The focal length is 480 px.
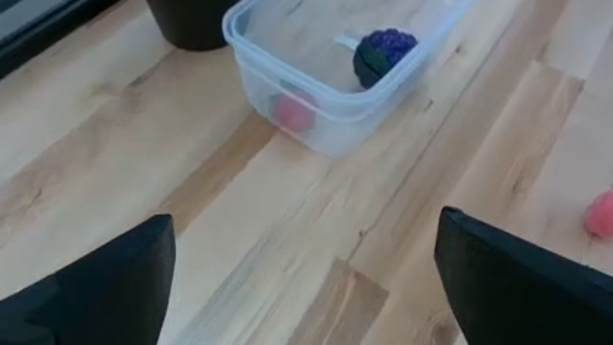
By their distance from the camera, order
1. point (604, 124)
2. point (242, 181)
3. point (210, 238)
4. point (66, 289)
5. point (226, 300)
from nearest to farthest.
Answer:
point (66, 289) < point (226, 300) < point (210, 238) < point (242, 181) < point (604, 124)

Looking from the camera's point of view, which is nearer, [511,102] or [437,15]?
[511,102]

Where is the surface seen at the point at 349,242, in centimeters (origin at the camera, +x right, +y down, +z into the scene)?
(2.7, 4.6, 32.0)

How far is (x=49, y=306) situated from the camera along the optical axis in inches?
2.42

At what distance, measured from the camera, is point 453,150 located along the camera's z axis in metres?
0.37

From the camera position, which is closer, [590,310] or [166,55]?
[590,310]

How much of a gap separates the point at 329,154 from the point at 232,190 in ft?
0.25

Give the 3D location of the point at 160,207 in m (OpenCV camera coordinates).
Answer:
(-0.102, 0.025, 0.324)

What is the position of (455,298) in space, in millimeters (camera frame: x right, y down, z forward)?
(30, 25, 101)

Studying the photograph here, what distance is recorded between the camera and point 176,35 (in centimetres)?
39.8

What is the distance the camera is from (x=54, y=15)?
1.327ft

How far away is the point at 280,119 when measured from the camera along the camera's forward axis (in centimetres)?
34.8

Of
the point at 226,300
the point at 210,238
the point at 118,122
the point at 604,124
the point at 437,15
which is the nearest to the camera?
the point at 226,300

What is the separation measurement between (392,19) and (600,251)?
0.26m

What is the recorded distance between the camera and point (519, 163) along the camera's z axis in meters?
0.37

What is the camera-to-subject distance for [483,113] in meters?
0.39

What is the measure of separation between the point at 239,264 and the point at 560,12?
394mm

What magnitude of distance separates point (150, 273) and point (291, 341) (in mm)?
211

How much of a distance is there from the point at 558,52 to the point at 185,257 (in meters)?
0.37

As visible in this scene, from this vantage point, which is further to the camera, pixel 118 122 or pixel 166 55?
pixel 166 55

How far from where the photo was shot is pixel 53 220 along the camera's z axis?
31.2 cm

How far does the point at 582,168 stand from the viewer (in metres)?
0.37

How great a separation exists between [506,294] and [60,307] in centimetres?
7.0
